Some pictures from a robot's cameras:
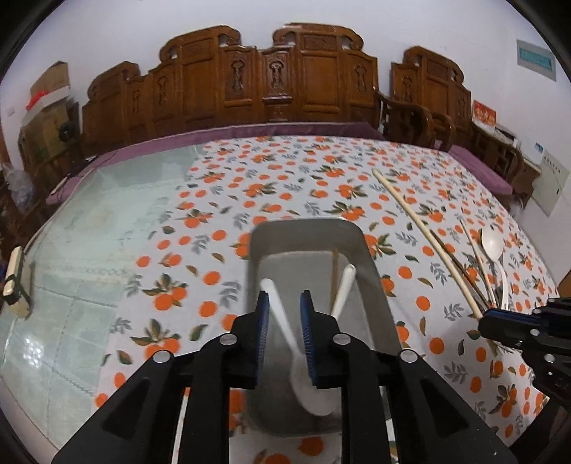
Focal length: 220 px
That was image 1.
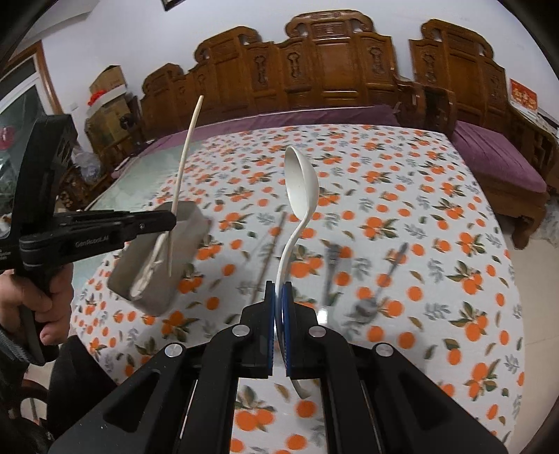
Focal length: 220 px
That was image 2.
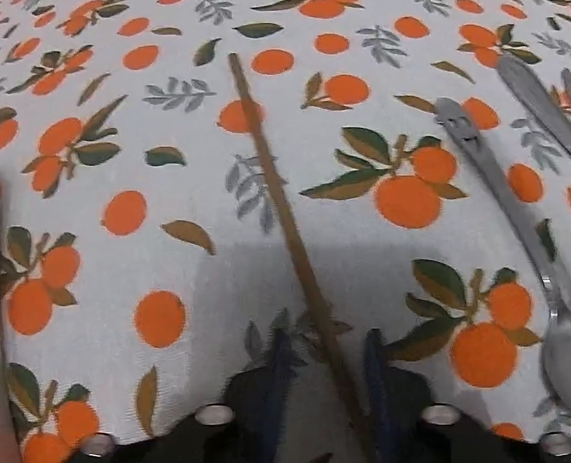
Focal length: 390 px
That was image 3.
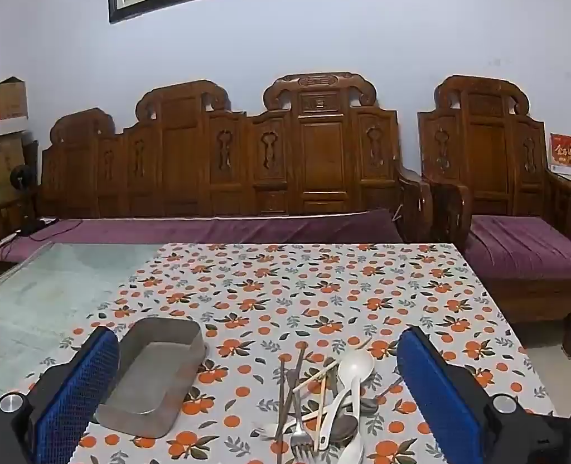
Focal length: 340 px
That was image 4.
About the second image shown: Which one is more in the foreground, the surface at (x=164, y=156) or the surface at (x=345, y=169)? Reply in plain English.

The surface at (x=345, y=169).

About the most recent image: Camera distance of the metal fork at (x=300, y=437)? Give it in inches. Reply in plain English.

Roughly 14.5 in from the viewpoint.

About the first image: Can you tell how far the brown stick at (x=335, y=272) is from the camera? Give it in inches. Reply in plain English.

Around 10.0 in.

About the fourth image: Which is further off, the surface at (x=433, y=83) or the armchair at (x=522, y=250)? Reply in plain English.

I'd go with the surface at (x=433, y=83).

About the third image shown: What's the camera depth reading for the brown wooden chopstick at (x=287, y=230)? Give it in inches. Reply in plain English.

Roughly 5.8 in from the viewpoint.

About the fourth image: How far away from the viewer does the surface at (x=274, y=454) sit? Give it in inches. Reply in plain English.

13.7 in or so.

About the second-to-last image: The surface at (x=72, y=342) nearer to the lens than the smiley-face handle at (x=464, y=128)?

Yes

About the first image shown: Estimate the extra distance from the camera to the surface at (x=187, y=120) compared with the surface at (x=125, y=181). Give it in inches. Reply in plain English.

23.7 in more distance.

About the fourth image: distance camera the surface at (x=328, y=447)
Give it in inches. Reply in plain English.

It's 13.9 in away.

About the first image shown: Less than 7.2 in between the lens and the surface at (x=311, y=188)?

No

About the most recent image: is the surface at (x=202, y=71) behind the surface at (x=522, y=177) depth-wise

Yes

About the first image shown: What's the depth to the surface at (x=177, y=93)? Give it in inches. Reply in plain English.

38.5 in from the camera.

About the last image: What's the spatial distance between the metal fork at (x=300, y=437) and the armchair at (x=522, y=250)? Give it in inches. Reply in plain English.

40.3 in

